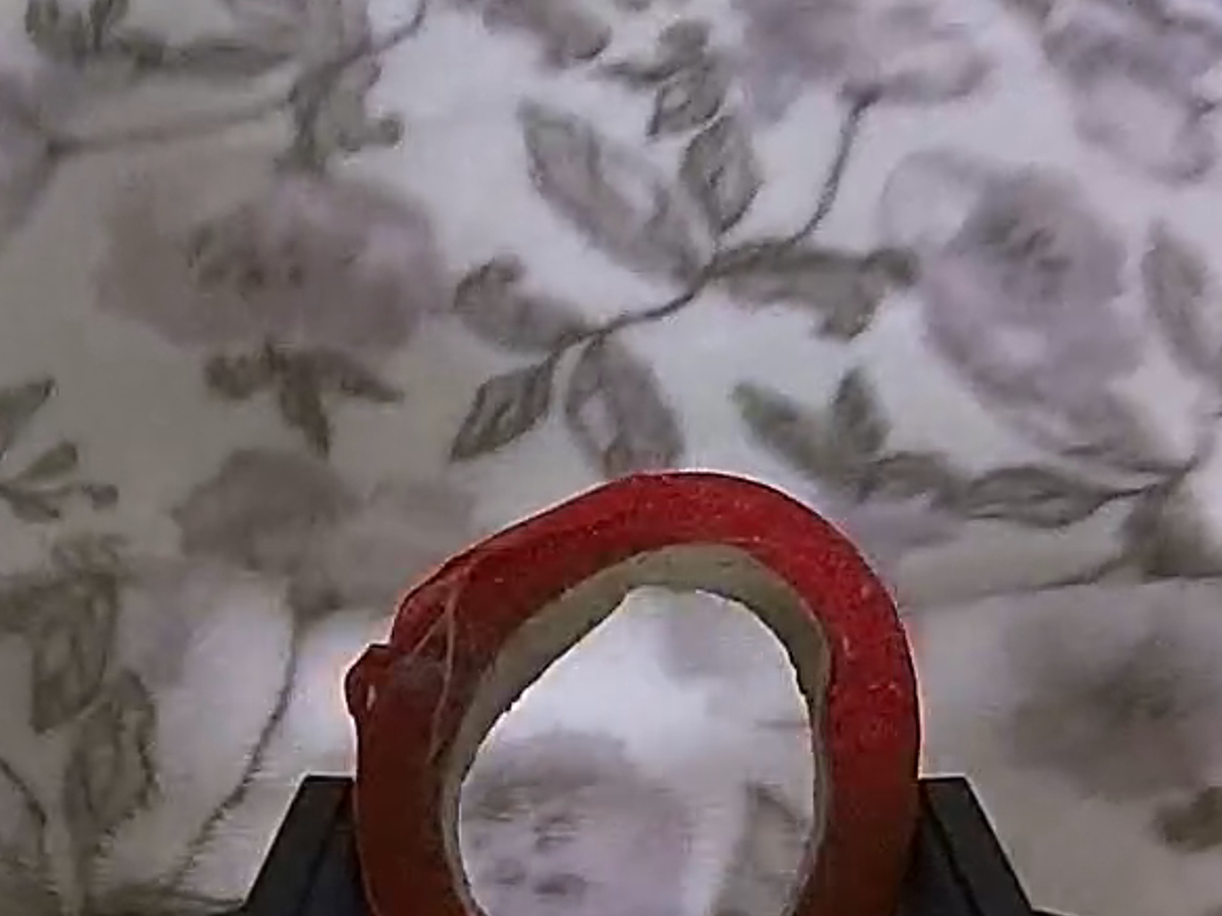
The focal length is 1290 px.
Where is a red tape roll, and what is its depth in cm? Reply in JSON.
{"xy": [472, 636], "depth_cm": 11.5}
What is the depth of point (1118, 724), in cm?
24.2
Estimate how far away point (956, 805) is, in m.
0.110
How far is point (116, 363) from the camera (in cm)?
25.3
